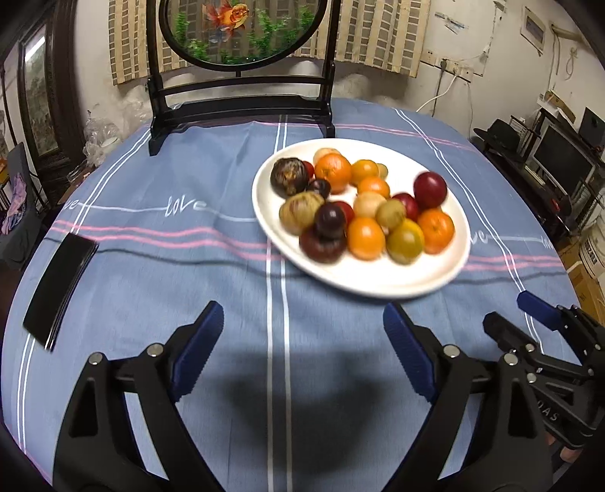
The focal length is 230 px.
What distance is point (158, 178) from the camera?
0.295 metres

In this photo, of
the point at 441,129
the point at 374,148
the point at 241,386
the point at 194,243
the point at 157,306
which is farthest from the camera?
the point at 441,129

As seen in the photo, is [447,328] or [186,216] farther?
[186,216]

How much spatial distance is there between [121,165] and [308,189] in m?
0.345

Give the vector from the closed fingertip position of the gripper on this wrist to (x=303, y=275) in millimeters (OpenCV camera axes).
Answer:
(1, -3, 79)

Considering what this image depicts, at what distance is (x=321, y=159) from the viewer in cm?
26.0

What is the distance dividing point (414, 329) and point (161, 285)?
20.8cm

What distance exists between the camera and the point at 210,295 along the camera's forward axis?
18.8cm

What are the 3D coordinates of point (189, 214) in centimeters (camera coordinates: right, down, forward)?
(-12.3, -2.8, 23.3)

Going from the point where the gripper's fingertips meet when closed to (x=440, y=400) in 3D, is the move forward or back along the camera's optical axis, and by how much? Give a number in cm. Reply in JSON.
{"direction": "back", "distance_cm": 8.3}

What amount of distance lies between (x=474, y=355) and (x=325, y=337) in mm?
150

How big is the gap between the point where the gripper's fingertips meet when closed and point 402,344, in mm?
62

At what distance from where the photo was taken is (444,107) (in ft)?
2.988

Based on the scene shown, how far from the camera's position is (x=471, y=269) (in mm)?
220

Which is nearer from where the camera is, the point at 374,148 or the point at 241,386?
the point at 241,386

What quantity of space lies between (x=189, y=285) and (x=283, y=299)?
8.8 centimetres

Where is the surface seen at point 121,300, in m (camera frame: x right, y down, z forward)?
(-0.176, 0.059, 0.171)

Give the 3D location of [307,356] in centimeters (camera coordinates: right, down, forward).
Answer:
(0.4, 8.9, 16.2)

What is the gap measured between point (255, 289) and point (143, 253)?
0.134 meters

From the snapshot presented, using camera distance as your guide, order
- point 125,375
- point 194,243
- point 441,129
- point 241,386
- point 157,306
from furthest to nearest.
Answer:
point 441,129, point 194,243, point 157,306, point 241,386, point 125,375

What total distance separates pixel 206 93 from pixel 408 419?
4.097 feet

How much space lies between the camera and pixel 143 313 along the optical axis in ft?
0.549

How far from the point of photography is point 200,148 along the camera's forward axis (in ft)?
1.128

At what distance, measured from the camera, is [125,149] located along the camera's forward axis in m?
0.342

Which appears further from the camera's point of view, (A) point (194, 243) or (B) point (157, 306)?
(A) point (194, 243)

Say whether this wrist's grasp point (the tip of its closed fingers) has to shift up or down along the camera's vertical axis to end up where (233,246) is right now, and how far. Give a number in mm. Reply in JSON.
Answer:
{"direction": "up", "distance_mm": 28}

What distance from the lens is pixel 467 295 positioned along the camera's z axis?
0.198 meters
